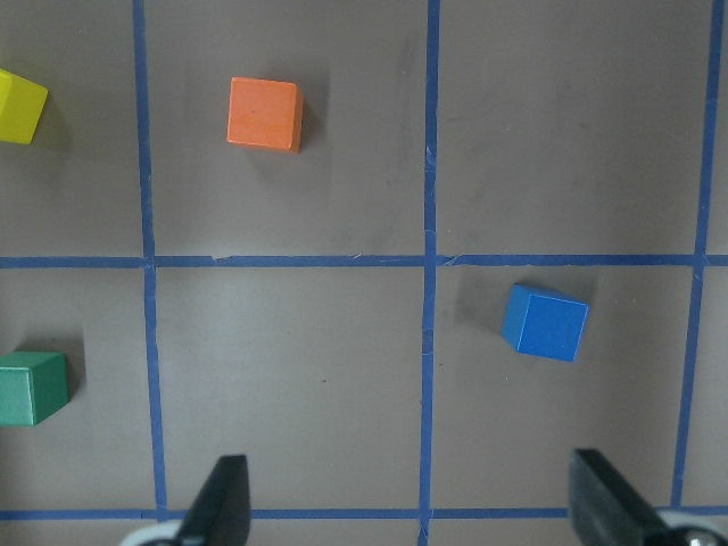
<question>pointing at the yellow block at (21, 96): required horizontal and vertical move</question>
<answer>You'd go 0.283 m left and 0.167 m up.</answer>
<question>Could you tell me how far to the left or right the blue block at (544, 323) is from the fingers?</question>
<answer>My estimate is 0.129 m right.</answer>
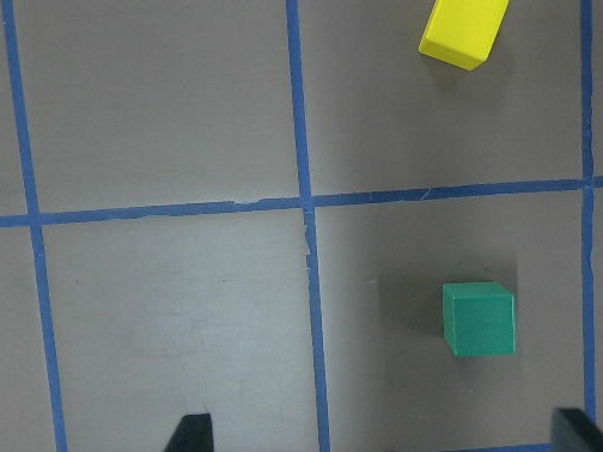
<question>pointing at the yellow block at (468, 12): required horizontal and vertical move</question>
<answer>You'd go 0.085 m right and 0.186 m up.</answer>
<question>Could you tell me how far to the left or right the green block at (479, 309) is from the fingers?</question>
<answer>My estimate is 0.099 m right.</answer>
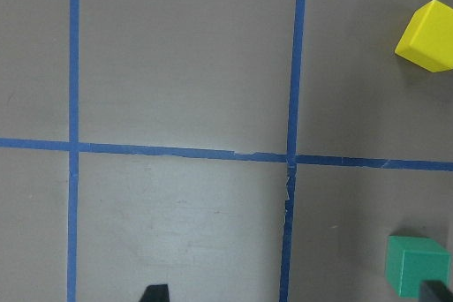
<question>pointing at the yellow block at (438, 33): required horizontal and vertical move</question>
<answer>You'd go 0.155 m right and 0.136 m up.</answer>
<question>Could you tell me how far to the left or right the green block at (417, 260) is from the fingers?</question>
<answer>My estimate is 0.143 m right.</answer>
